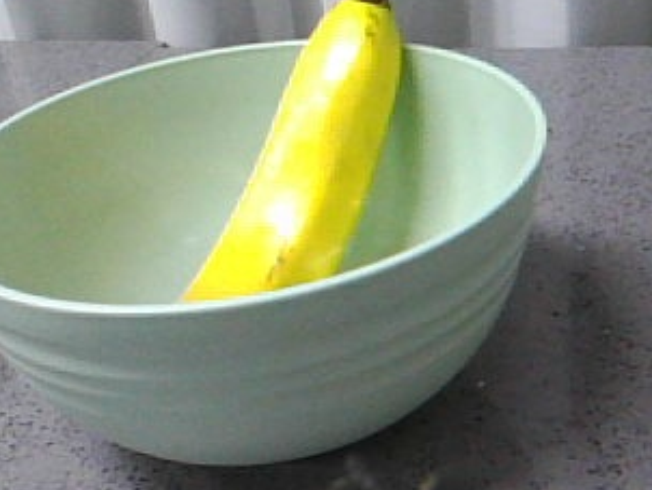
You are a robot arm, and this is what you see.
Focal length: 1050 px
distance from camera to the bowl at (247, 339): 27 cm
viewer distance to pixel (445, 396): 37 cm
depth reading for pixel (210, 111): 43 cm
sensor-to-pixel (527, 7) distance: 68 cm
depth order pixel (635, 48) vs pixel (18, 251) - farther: pixel (635, 48)
